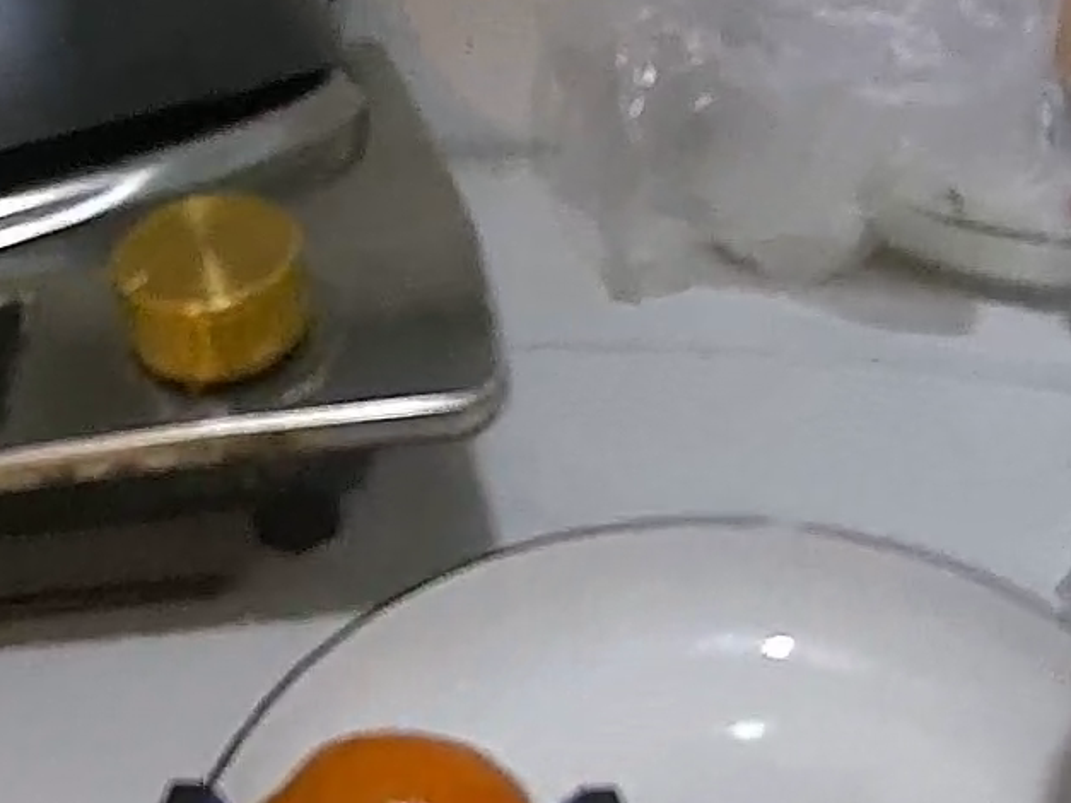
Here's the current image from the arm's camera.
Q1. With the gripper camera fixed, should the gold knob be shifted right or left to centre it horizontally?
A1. Right

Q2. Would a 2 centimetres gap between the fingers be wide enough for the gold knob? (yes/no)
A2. No

